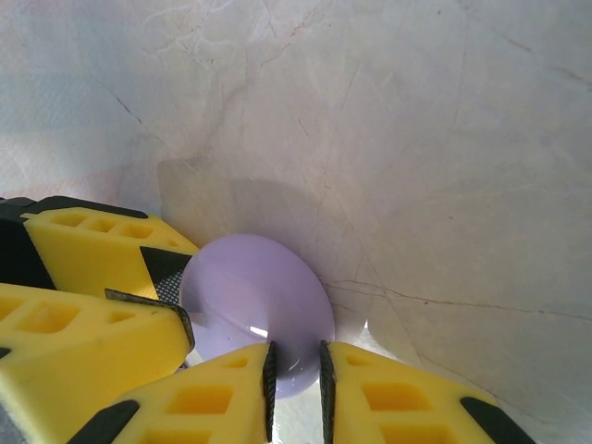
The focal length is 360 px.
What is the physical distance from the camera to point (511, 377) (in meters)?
0.076

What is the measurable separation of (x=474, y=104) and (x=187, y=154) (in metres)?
0.089

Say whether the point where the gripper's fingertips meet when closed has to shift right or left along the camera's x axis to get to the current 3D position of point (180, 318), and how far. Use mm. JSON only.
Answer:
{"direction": "left", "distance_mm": 30}

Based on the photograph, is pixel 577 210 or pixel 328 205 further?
pixel 328 205

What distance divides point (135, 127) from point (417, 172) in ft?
0.357

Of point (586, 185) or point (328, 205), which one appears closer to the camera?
point (586, 185)

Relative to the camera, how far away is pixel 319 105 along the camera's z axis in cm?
8.5

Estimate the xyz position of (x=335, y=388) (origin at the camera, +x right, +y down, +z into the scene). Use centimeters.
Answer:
(0.8, 3.0, 6.6)

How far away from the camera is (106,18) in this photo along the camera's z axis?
12.7 centimetres

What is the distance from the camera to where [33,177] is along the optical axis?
23.1 cm

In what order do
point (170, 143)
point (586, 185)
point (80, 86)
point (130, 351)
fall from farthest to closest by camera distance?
point (80, 86) → point (170, 143) → point (130, 351) → point (586, 185)

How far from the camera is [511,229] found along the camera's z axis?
0.221 feet

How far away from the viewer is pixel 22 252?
11.8 centimetres

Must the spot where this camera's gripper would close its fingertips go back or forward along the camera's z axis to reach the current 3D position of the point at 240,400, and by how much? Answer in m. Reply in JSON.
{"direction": "back", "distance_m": 0.031}

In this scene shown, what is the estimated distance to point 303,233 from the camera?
0.100 m

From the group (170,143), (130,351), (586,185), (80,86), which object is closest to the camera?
(586,185)

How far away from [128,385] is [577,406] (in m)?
0.095

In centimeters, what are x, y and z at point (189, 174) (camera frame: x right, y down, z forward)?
(-3.5, -1.7, 12.5)

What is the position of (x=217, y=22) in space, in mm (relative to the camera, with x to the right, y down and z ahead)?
(-20, -53, 96)

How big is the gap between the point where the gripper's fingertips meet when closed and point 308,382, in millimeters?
8

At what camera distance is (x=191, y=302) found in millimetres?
108

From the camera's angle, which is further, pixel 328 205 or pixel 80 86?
pixel 80 86

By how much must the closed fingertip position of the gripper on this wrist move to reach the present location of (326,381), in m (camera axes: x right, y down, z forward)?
(0.006, -0.001, -0.015)

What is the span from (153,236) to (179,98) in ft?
0.157

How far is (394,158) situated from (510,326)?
0.135ft

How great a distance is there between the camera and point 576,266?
62mm

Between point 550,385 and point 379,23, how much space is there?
0.259ft
